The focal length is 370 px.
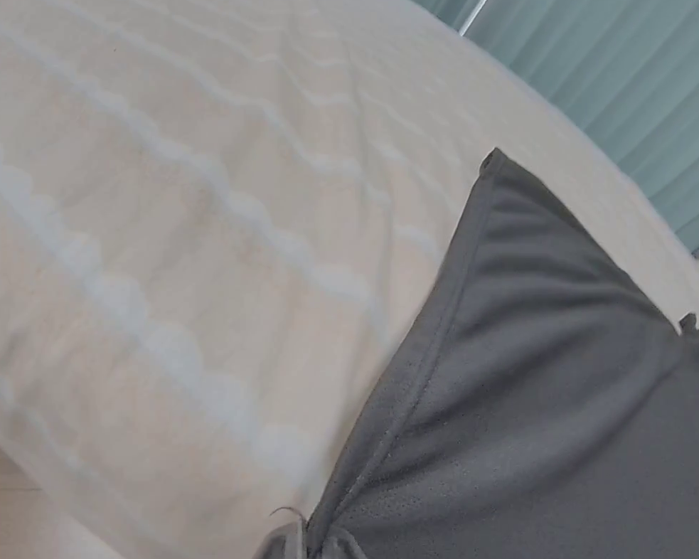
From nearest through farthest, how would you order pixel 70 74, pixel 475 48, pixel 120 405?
pixel 120 405
pixel 70 74
pixel 475 48

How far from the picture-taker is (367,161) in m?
0.252

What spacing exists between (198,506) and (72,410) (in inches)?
2.35

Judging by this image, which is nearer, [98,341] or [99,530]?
[98,341]

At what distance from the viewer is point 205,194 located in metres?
0.168

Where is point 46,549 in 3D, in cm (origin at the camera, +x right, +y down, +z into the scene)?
(-37.7, 32.6, 29.0)

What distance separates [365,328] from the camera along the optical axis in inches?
6.42

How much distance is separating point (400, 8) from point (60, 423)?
115.3cm

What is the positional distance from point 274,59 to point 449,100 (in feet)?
0.838

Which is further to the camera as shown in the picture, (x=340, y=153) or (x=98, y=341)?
(x=340, y=153)

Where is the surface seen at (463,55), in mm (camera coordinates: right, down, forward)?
(276, -536, 818)

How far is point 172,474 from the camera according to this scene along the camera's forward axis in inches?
4.18

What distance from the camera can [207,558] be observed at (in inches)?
4.43

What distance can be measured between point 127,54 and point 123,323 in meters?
0.219

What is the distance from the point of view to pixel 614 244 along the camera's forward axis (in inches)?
18.83

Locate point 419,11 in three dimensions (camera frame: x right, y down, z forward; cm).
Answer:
(23.4, -84.6, 105.4)

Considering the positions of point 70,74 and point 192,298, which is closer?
point 192,298

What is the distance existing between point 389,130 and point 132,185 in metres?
0.216

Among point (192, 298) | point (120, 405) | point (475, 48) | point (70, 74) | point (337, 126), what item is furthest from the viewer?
point (475, 48)

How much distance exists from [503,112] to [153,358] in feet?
2.176

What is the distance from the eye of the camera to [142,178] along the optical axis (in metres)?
0.158

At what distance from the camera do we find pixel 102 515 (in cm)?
13.1

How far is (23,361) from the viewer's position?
107 millimetres
